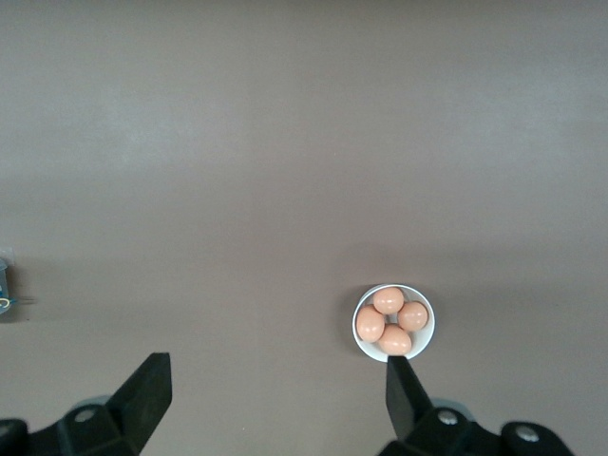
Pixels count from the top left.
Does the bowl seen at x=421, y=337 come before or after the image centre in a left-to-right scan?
after

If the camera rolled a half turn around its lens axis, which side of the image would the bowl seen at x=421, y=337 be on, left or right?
left

